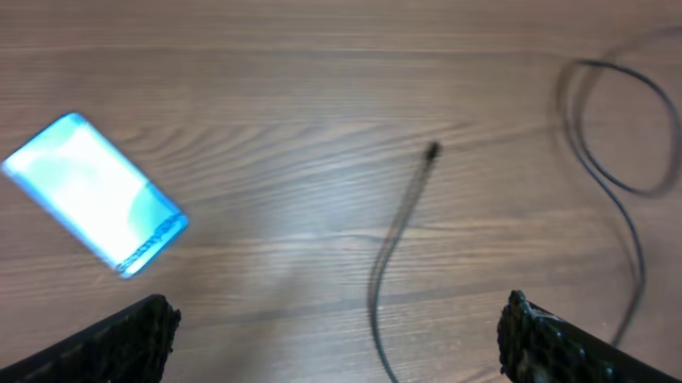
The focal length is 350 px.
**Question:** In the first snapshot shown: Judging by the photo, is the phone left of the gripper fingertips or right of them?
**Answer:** left

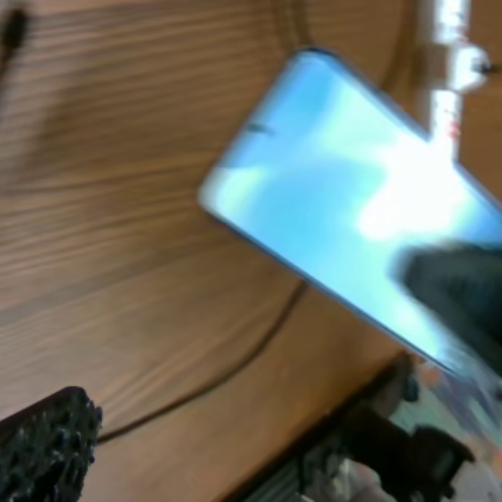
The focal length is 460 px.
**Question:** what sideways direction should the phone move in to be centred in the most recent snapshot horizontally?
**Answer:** left

